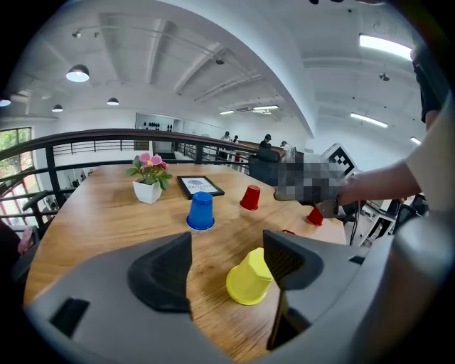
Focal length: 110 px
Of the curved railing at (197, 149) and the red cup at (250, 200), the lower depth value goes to the red cup.
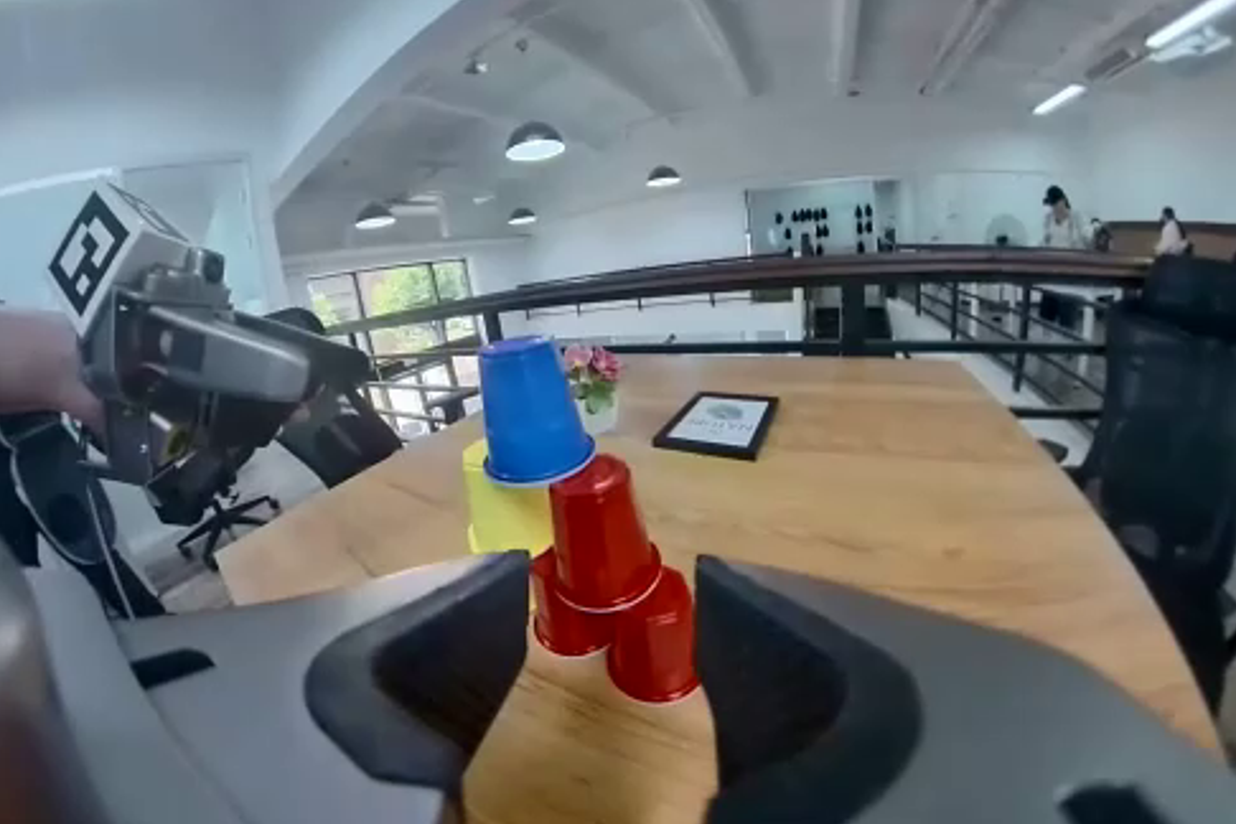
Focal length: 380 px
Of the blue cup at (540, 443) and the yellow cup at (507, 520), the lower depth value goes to the blue cup.
